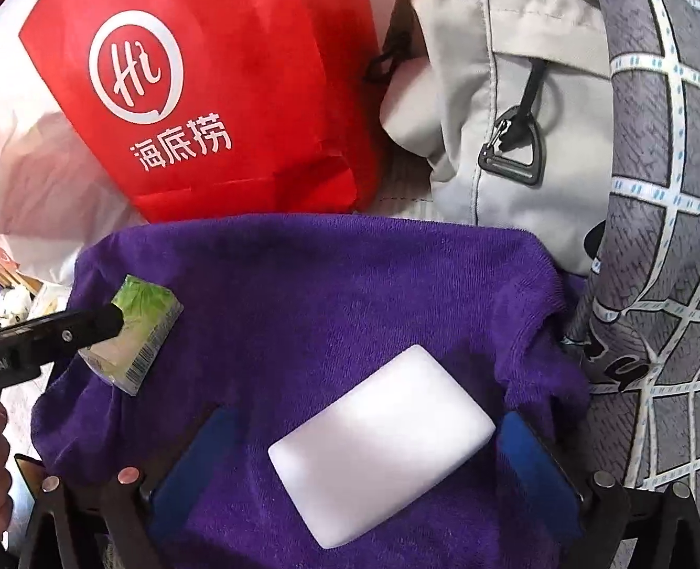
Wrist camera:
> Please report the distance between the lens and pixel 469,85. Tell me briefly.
I'd say 0.131 m.
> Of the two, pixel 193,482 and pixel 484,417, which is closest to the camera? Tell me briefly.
Pixel 193,482 is in front.
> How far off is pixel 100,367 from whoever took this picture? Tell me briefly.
Somewhere near 0.155 m.
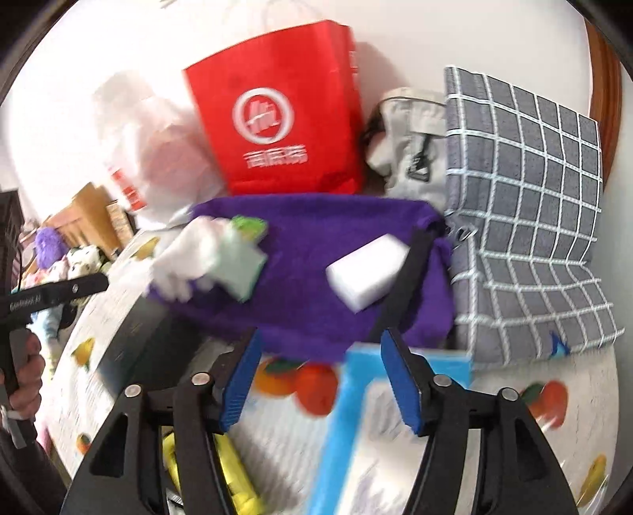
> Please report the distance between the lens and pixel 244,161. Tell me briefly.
I'd say 0.338 m.
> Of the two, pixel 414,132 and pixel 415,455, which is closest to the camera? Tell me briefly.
Pixel 415,455 is in front.
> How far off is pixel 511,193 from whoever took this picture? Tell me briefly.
Somewhere near 0.194 m.
